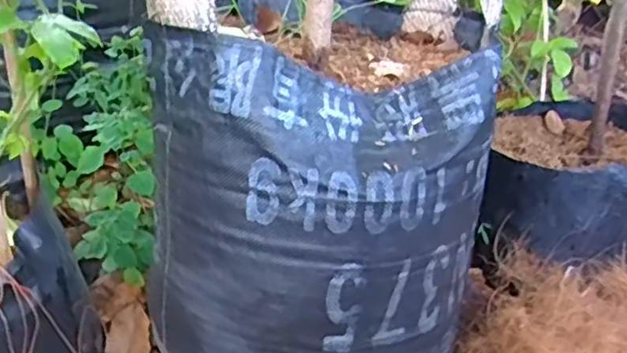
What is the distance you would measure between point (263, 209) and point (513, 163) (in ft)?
1.245

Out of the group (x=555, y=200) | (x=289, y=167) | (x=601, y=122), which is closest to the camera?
(x=289, y=167)

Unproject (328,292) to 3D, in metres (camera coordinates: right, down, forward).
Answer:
(0.013, 0.106, 0.574)

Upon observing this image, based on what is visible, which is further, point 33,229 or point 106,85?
point 106,85

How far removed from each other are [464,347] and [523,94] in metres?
0.492

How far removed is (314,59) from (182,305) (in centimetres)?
29.2

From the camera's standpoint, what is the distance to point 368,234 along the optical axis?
55.5cm

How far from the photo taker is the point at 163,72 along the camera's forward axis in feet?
1.857

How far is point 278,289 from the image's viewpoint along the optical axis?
57.7cm

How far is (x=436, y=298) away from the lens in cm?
63.4

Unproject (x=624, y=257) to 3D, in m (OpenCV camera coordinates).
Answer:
(0.387, 0.101, 0.788)

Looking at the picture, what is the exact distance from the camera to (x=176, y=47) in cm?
55.0

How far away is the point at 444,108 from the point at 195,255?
275 millimetres

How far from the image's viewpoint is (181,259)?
0.625 metres

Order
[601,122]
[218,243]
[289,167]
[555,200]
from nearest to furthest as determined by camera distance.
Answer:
[289,167] → [218,243] → [555,200] → [601,122]

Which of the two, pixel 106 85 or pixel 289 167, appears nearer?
pixel 289 167

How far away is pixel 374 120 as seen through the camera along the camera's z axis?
58.5cm

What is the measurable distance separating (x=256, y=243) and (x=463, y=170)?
0.206 m

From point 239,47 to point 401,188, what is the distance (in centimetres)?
18.6

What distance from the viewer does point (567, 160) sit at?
84.6 cm

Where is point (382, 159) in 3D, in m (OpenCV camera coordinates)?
(0.061, -0.016, 0.555)

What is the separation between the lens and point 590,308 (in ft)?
2.533

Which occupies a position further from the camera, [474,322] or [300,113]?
[474,322]
